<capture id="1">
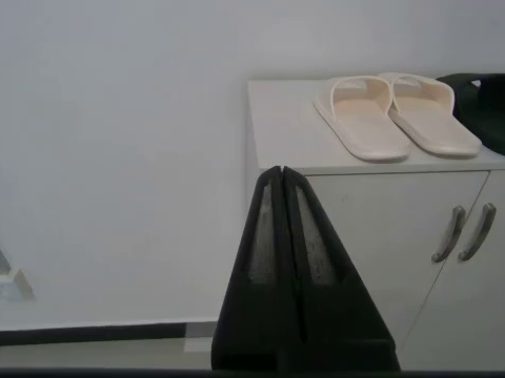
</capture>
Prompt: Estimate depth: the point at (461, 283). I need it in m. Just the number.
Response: 0.399

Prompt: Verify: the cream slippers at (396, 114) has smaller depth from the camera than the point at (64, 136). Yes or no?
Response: Yes.

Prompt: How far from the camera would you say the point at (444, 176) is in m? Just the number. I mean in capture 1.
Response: 0.304

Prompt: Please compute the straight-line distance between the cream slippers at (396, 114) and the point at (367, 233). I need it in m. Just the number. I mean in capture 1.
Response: 0.126

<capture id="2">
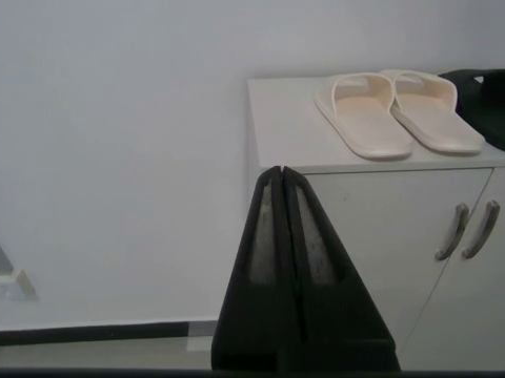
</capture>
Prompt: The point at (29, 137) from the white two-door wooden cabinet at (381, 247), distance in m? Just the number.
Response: 0.491

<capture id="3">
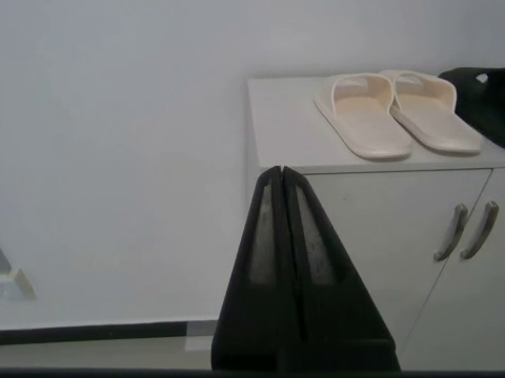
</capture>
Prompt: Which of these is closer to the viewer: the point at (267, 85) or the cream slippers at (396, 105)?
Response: cream slippers at (396, 105)

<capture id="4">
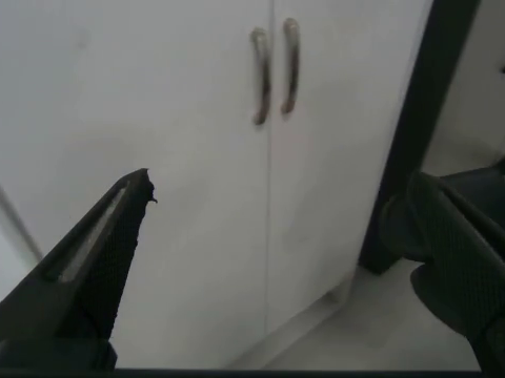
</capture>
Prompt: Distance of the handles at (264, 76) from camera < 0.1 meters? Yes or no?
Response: No.

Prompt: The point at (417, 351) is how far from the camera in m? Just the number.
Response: 0.688

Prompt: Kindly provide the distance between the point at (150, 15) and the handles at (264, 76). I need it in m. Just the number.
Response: 0.083

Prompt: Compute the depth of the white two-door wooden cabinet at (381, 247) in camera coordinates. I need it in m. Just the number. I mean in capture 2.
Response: 0.348

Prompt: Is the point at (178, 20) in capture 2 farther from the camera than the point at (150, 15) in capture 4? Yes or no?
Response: Yes.

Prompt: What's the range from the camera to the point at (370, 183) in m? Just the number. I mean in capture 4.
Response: 0.416

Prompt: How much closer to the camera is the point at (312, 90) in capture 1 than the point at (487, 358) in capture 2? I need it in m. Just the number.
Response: 0.086

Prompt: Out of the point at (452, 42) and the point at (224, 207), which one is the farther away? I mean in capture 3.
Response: point at (224, 207)

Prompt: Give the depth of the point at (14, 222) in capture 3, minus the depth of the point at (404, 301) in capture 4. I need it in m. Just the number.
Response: -0.214

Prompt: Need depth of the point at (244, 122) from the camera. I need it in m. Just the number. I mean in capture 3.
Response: 0.499

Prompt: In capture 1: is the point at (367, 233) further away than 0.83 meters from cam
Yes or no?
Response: No.

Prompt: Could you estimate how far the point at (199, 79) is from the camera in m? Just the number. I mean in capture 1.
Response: 0.463

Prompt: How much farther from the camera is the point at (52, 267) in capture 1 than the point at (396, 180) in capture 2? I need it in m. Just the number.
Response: 0.332

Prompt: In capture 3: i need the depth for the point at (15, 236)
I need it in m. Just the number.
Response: 0.582

